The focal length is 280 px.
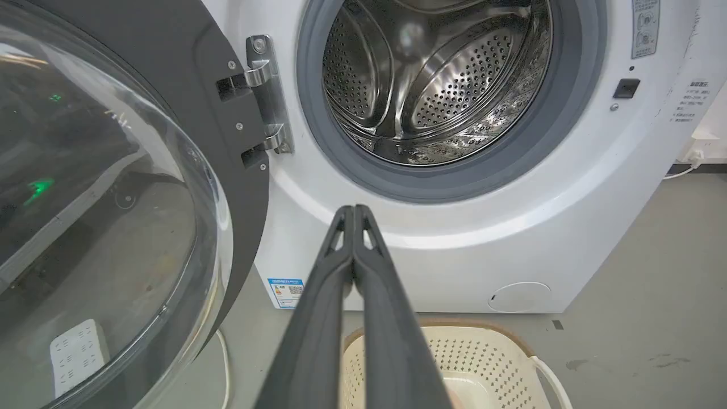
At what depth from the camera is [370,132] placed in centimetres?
75.5

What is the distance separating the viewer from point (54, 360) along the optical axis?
8.69 inches

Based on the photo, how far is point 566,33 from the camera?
0.297 metres

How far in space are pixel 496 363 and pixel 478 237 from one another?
0.211m

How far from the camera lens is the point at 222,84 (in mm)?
266

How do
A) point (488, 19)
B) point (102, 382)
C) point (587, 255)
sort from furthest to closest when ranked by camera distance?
point (488, 19) > point (587, 255) > point (102, 382)

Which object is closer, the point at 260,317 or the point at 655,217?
the point at 260,317

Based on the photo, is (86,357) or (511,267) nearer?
(86,357)

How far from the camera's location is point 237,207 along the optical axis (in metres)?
0.309

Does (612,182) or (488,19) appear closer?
(612,182)

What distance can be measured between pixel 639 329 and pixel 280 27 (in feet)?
2.787

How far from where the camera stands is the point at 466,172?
1.380 feet

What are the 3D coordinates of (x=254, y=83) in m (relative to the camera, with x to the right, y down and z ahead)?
(-0.108, -0.119, 0.292)

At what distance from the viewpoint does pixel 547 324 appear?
1.868ft

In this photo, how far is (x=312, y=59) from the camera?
1.002 ft

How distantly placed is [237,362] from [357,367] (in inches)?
10.42

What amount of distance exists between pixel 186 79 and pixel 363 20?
48.5 cm

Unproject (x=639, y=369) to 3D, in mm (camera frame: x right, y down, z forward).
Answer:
(534, 327, 488)

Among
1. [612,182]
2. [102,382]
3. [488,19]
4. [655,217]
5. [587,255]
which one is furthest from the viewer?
[655,217]

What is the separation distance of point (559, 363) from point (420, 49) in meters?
0.702

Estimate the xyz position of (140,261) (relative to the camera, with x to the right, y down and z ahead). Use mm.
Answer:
(-202, 60, 256)

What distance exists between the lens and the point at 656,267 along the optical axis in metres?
0.652
